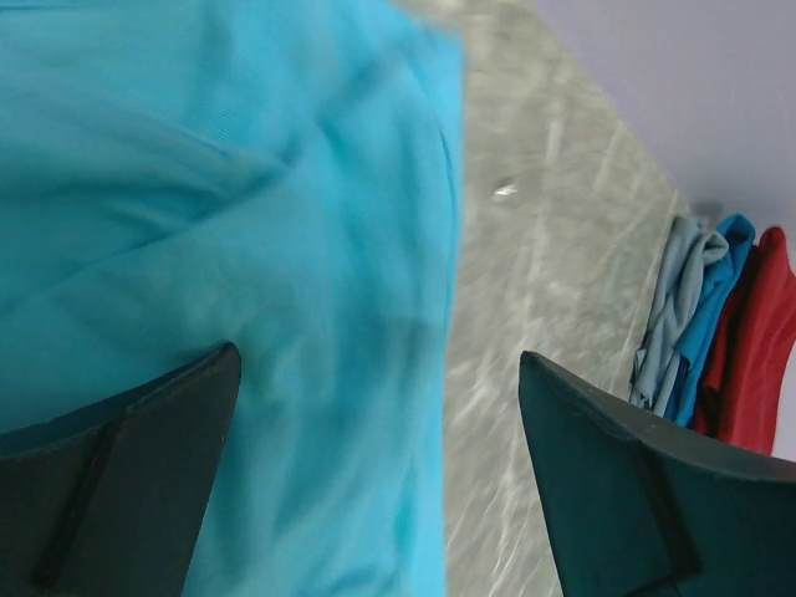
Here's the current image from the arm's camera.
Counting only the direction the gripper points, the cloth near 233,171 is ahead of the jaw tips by 0.039 m.
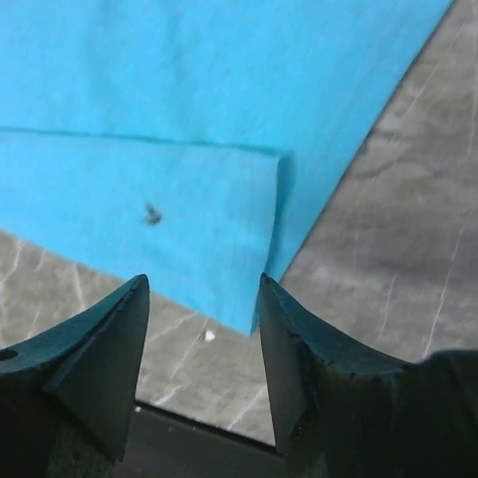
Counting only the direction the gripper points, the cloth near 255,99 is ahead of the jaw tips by 0.080 m.
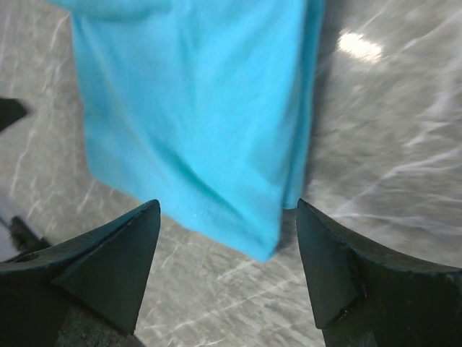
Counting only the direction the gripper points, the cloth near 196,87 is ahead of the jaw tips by 0.101 m.
